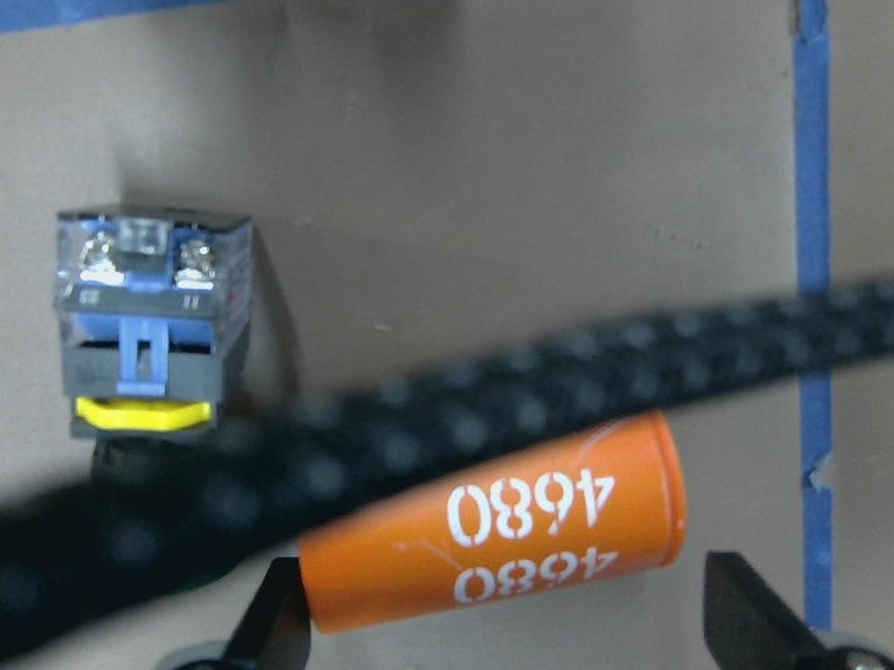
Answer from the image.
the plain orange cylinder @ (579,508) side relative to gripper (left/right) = Right.
